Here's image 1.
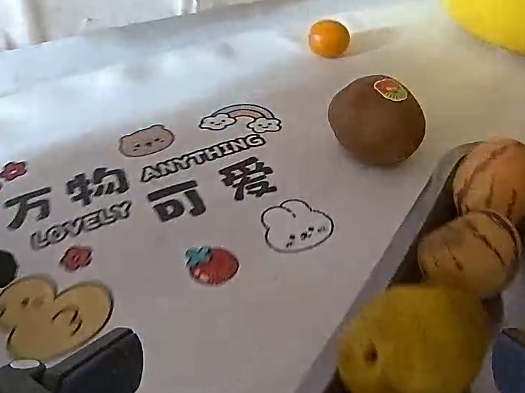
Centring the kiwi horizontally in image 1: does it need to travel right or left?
left
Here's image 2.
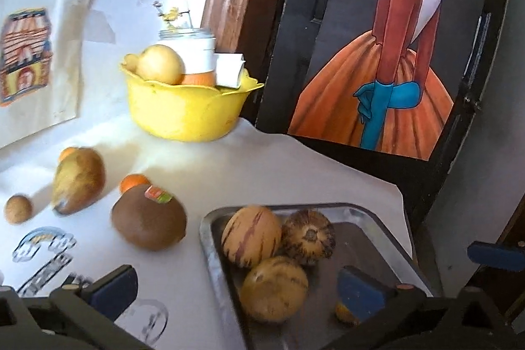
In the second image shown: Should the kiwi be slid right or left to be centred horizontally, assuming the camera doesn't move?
right
